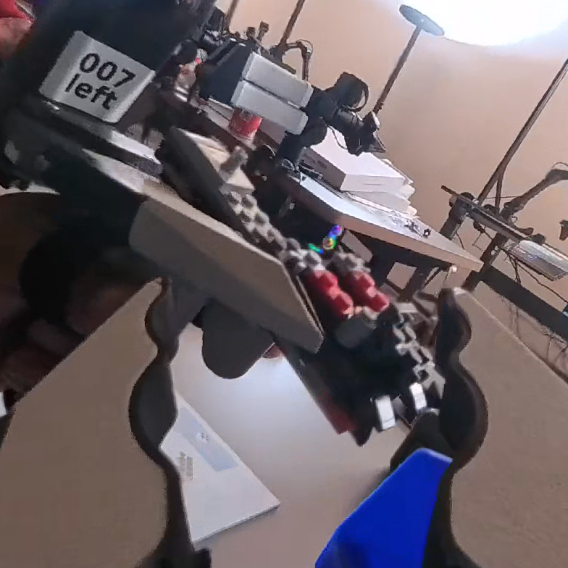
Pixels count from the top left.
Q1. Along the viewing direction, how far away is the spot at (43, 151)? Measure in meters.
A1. 0.185

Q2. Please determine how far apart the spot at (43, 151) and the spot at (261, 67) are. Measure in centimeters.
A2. 123.3

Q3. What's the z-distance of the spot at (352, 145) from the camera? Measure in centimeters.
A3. 154.2

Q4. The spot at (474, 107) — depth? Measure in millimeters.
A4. 4413

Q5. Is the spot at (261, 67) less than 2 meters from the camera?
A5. Yep

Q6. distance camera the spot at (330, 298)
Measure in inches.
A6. 6.5

